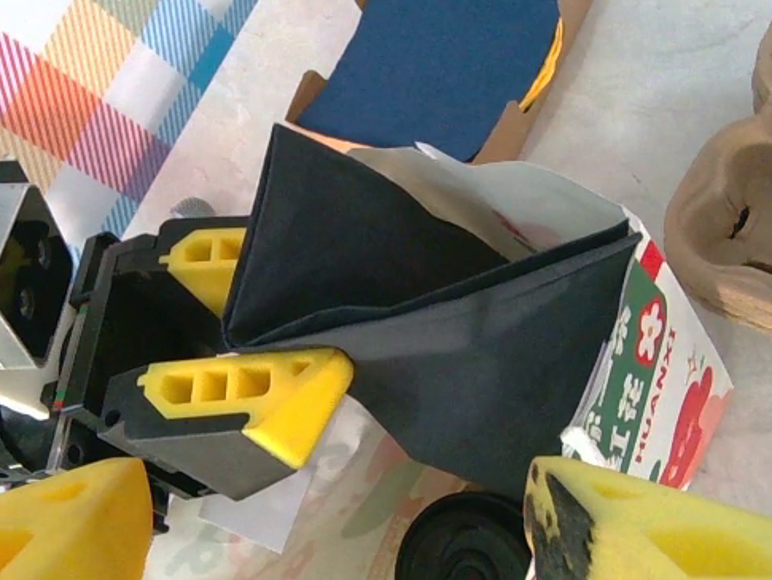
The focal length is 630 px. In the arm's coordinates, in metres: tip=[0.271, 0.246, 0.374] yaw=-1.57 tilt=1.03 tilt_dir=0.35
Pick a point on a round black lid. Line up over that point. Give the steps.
Round black lid: at (463, 555)
Where the gripper would land: (632, 552)
Gap right in the image: about -0.062 m
Gap up in the image: about -0.003 m
Image right, in the arm's axes = (cos(yaw), sin(yaw)) = (cos(-1.57), sin(-1.57)) = (0.001, -1.000)
Image up, in the arm's axes = (-sin(yaw), cos(yaw)) = (1.000, 0.001)
Move = gap right * image right + gap up * image up = -0.062 * (0.001, -1.000) + (-0.003) * (1.000, 0.001) = (-0.003, 0.062) m
Target = tip + move = (0.271, 0.246) + (-0.003, 0.062) = (0.268, 0.308) m
Length of the move = sqrt((-0.003)^2 + 0.062^2) = 0.062 m
Lined up before moving (within 0.02 m)? 0.062 >= 0.02, so no
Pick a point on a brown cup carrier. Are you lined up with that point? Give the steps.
Brown cup carrier: at (753, 231)
Where the gripper would land: (632, 552)
Gap right in the image: about 0.104 m
Gap up in the image: about 0.163 m
Image right, in the arm's axes = (cos(yaw), sin(yaw)) = (cos(-1.57), sin(-1.57)) = (0.001, -1.000)
Image up, in the arm's axes = (-sin(yaw), cos(yaw)) = (1.000, 0.001)
Move = gap right * image right + gap up * image up = 0.104 * (0.001, -1.000) + 0.163 * (1.000, 0.001) = (0.163, -0.104) m
Target = tip + move = (0.271, 0.246) + (0.163, -0.104) = (0.434, 0.142) m
Length of the move = sqrt(0.163^2 + (-0.104)^2) = 0.193 m
Lined up (within 0.02 m)? 0.193 >= 0.02, so no
